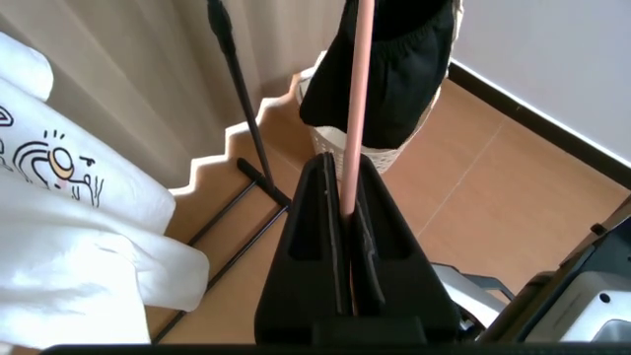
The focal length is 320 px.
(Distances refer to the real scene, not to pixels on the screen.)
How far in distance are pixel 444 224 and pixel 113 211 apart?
1070mm

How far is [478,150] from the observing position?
53.41 inches

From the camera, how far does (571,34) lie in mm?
1059

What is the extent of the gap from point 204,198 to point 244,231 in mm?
209

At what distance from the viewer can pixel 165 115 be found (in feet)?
3.223

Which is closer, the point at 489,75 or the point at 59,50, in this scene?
the point at 59,50

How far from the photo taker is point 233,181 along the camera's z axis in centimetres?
128.7

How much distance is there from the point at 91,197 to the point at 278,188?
2.396ft

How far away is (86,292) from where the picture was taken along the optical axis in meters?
0.294

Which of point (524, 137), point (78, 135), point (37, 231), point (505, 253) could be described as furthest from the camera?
point (524, 137)

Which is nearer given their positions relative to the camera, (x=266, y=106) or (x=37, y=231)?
(x=37, y=231)

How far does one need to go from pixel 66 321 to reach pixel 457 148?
1.387 m

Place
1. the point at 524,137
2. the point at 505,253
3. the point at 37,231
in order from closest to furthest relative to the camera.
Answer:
the point at 37,231 → the point at 505,253 → the point at 524,137

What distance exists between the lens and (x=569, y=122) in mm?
1277

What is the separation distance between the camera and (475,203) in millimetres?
1253

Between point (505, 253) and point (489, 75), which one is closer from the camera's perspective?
point (505, 253)

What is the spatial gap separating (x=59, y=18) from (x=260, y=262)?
2.859ft

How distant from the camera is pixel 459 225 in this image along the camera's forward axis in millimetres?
1216

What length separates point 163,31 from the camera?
78.7 centimetres

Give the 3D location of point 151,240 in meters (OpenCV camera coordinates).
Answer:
(-0.285, 0.110, 0.568)

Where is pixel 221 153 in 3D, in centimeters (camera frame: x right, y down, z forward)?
(-37.5, -10.1, 132.9)

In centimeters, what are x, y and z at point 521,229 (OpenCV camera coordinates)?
(78.0, 19.3, 119.9)

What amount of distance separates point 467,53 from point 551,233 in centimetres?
79.7
